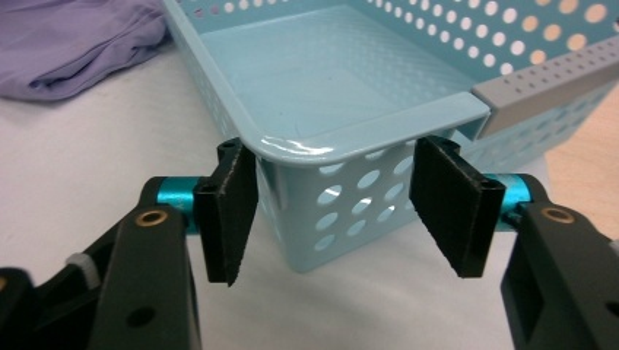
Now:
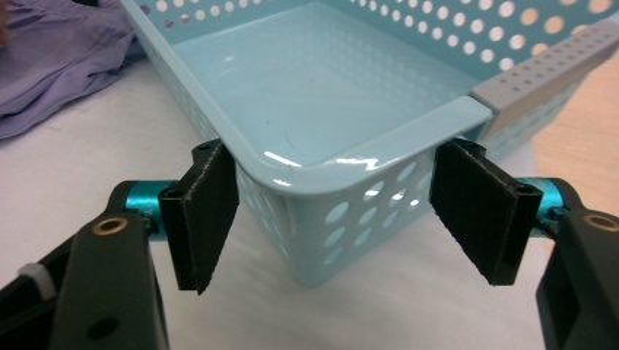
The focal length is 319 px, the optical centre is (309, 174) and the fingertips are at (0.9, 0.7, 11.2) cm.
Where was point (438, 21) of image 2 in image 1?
[446, 24]
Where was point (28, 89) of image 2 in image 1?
[79, 57]
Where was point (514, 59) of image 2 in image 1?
[514, 64]
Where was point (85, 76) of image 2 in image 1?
[129, 48]
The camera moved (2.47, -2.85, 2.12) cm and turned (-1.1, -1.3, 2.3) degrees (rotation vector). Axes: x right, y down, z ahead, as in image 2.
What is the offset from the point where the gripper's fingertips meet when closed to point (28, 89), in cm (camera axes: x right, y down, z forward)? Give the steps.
Same point in image 1: (79, 57)
Lens distortion: small
Corrected for the turn = (79, 57) rotated by (1.1, 1.3, -2.3) degrees = (84, 61)
Disparity in x = 84 - 28 = 56 px
Pixels from centre = 84 - 309 = -225 px
Depth = (focal length * move right - pixels from centre * move ahead) / disparity = (319 * 2.47 - (-225) * 2.12) / 56 = (787.93 - (-477)) / 56 = 1264.93 / 56 = 22.6 cm
Right of the camera ~ -20.1 cm
Down from the camera ~ -6.1 cm
From the fingertips = (right, down, depth) - fingertips = (-20.1, -6.1, 22.6) - (0.9, 0.7, 11.2) = (-21.0, -6.8, 11.4) cm
Between the fingers? no
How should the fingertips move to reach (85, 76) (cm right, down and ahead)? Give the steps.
Same point in image 1: (129, 48)
Lens distortion: small
Corrected for the turn = (129, 48) rotated by (1.1, 1.3, -2.3) degrees = (132, 50)
Disparity in x = 132 - 85 = 47 px
Pixels from centre = 132 - 309 = -177 px
Depth = (focal length * move right - pixels from centre * move ahead) / disparity = (319 * 2.47 - (-177) * 2.12) / 47 = (787.93 - (-375.24)) / 47 = 1163.17 / 47 = 24.7 cm
Right of the camera ~ -17.5 cm
Down from the camera ~ -7.7 cm
From the fingertips = (right, down, depth) - fingertips = (-17.5, -7.7, 24.7) - (0.9, 0.7, 11.2) = (-18.4, -8.4, 13.5) cm
Between the fingers? no
